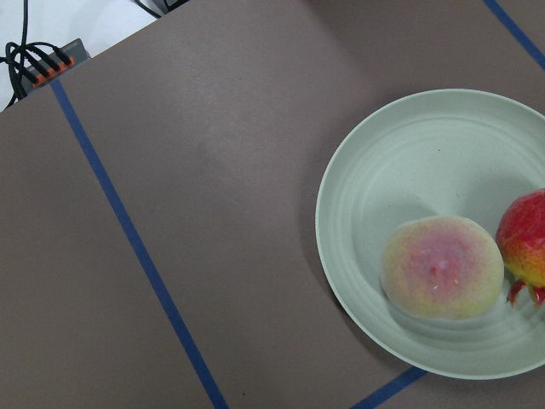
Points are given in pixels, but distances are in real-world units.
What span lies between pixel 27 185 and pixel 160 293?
0.167 m

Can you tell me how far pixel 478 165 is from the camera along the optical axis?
336 millimetres

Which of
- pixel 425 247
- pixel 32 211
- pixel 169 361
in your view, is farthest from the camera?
pixel 32 211

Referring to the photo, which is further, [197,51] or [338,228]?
[197,51]

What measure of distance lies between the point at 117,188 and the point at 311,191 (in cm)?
17.8

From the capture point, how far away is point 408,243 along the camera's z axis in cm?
26.8

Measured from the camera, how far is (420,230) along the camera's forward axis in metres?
0.269

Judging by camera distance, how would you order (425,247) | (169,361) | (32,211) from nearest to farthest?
(425,247)
(169,361)
(32,211)

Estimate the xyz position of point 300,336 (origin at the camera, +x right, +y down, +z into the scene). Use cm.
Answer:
(2.2, 10.9, 32.2)

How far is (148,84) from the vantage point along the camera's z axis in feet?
1.252

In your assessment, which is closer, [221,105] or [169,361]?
[169,361]

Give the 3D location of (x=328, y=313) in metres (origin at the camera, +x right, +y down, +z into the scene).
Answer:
(0.046, 0.091, 0.323)

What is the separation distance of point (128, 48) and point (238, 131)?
5.72 inches

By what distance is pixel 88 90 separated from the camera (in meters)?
0.385

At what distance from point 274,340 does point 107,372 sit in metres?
0.142

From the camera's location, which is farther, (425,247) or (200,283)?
(200,283)

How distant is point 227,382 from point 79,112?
0.284 m

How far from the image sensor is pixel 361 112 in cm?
36.0

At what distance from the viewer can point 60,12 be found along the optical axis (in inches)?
20.18

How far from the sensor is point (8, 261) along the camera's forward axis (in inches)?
13.94

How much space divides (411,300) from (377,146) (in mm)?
137

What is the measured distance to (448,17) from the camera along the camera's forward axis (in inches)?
14.74

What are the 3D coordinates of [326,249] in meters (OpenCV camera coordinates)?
(0.043, 0.037, 0.313)
